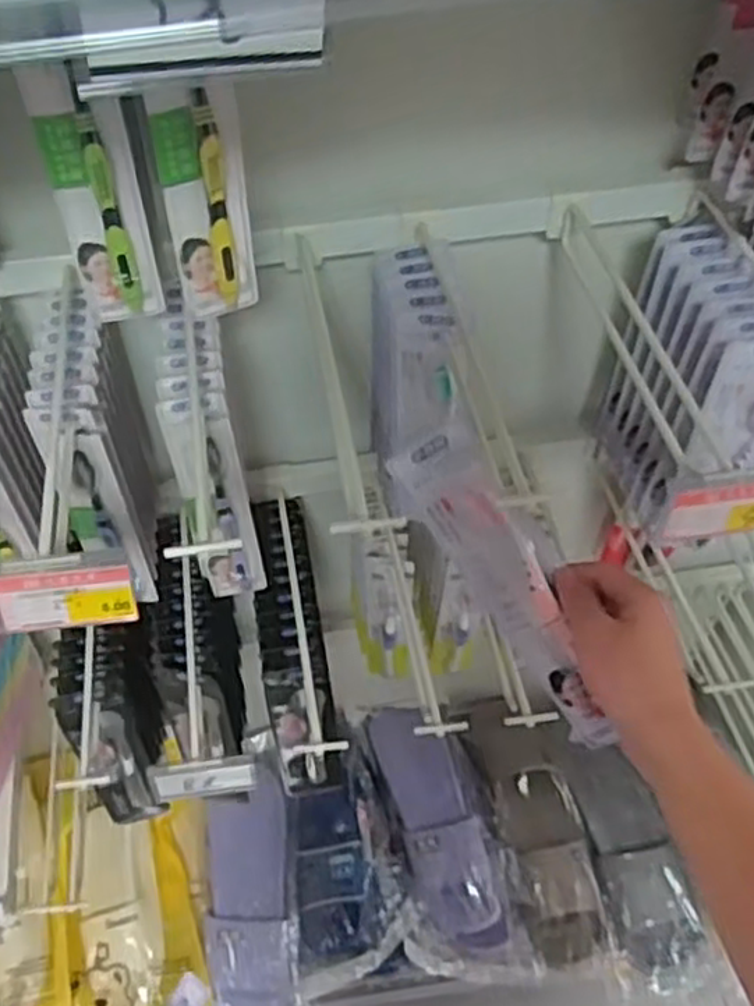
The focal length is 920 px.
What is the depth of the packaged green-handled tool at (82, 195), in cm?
48.6
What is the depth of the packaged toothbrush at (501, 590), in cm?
58.0
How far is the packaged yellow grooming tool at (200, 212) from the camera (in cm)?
49.2
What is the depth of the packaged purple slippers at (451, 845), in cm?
124.9
